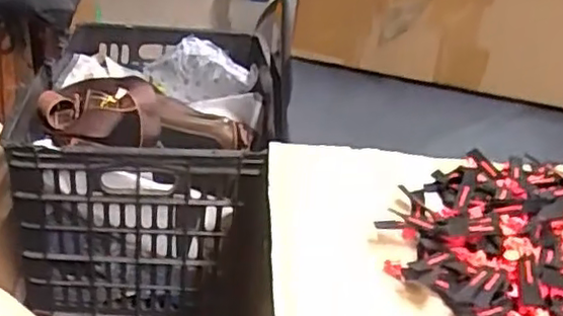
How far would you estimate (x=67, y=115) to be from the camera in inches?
33.33

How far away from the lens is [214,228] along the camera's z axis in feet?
2.721

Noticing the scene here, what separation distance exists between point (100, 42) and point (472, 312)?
2.680 feet

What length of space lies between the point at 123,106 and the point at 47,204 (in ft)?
0.525

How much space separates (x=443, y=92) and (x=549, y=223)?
0.361 meters

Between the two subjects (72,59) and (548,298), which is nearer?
(548,298)

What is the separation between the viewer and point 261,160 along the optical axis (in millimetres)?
783

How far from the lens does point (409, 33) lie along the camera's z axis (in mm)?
854

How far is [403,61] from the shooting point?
0.882 meters

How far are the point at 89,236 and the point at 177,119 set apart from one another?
19.3 cm

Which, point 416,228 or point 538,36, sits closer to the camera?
point 416,228

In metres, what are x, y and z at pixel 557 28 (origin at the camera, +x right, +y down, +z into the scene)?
(0.303, -0.145, 0.828)

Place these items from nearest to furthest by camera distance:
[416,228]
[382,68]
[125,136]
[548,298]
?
[548,298] → [416,228] → [125,136] → [382,68]

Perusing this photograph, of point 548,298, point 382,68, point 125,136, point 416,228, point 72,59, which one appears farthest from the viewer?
point 72,59

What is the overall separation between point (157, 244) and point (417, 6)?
17.03 inches

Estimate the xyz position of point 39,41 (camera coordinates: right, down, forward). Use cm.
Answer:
(-64.1, -31.4, 165.4)

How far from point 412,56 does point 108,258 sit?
0.468 meters

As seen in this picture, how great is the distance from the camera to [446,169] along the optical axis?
69.0 cm

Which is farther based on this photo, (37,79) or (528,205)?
(37,79)

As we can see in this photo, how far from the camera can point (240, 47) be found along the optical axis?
3.679ft

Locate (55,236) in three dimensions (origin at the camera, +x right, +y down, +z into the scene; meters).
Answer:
(-0.295, 0.103, 0.811)

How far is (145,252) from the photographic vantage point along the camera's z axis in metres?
0.835

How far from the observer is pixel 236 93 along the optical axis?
1.095 m
